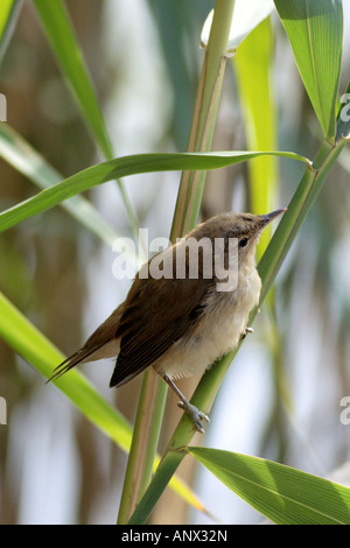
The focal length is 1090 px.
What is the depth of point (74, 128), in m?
0.456
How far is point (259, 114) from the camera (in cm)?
33.5
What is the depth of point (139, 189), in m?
0.459
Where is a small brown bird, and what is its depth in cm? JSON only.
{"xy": [183, 307], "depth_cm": 37.0}
